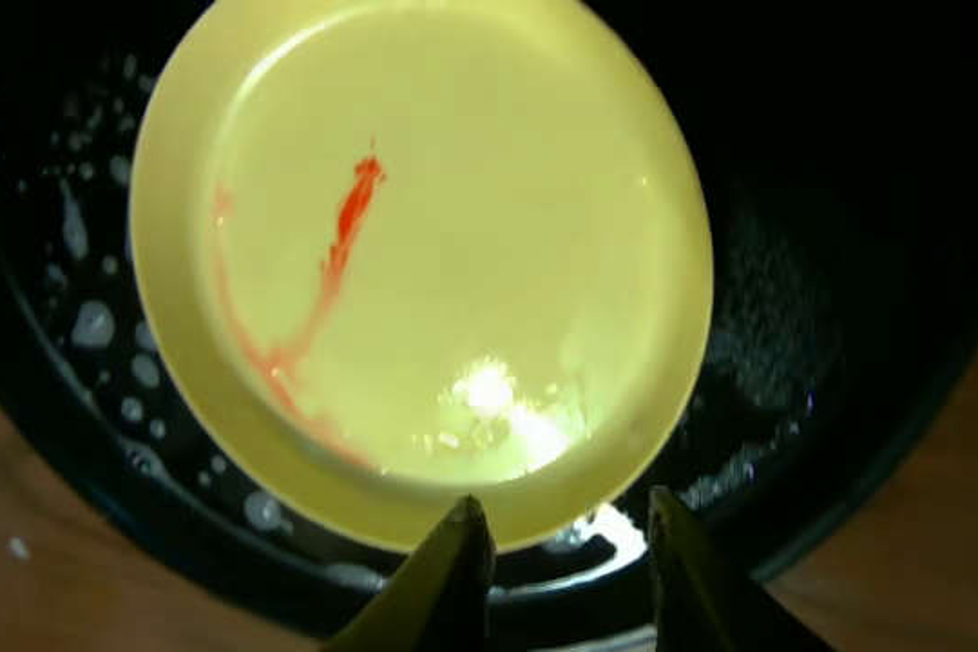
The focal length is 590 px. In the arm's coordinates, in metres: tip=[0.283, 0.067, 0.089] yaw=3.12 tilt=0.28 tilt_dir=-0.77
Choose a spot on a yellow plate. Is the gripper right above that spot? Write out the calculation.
Yellow plate: at (421, 225)
Spot straight below the gripper: (613, 368)
Offset right in the image ≈ -0.061 m
Offset up in the image ≈ 0.043 m
Image right, in the arm's axes = (cos(yaw), sin(yaw)) = (cos(3.12), sin(3.12)) = (-1.000, 0.022)
Image up, in the arm's axes = (-sin(yaw), cos(yaw)) = (-0.022, -1.000)
Move = offset right × image right + offset up × image up = -0.061 × (-1.000, 0.022) + 0.043 × (-0.022, -1.000) = (0.060, -0.044) m
New position = tip + move = (0.283, 0.067) + (0.060, -0.044) = (0.343, 0.023) m
Distance to move = √(0.060² + (-0.044)²) = 0.074 m
Lined up (within 0.02 m)? 0.074 ≥ 0.02, so no
